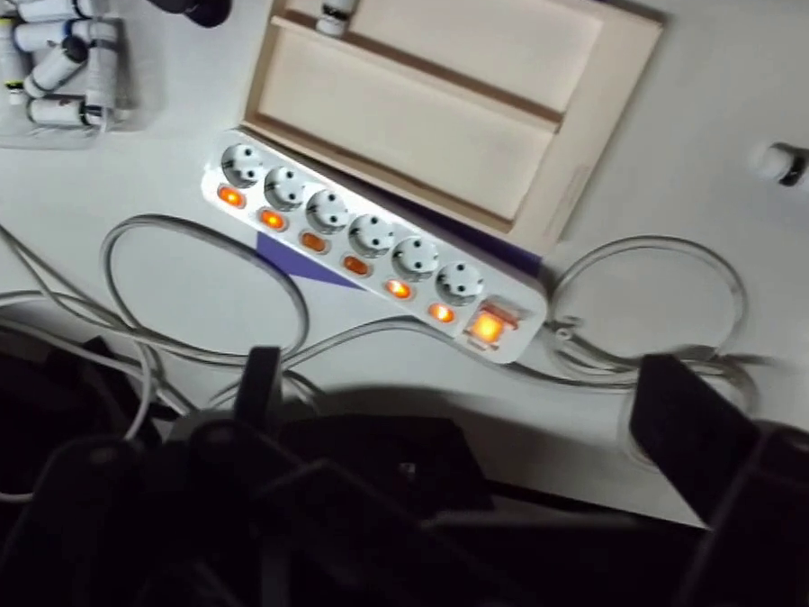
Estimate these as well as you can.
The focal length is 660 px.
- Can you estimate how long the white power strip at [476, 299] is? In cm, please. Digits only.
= 31.3
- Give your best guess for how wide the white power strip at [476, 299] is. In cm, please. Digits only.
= 7.7
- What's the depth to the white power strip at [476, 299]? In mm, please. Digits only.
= 552
